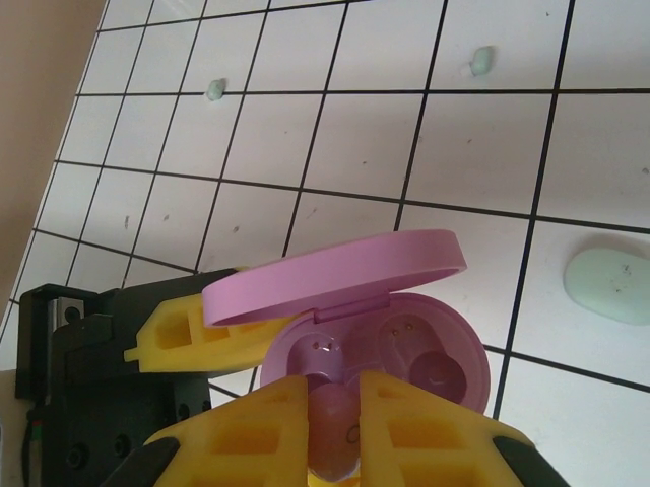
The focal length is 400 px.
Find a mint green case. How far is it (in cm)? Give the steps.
Location: (612, 287)
Edges: (606, 250), (606, 317)
Size in the image = 317 - 250 = 67 px
Actual size ≈ 4.2 cm
Distance = focal length × actual size / size in the image = 400 × 4.2 / 67 = 25.1 cm
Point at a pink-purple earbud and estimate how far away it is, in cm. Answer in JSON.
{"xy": [335, 431], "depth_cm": 8.4}
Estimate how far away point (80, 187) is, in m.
0.524
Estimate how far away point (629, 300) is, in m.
0.238
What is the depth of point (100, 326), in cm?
11.6
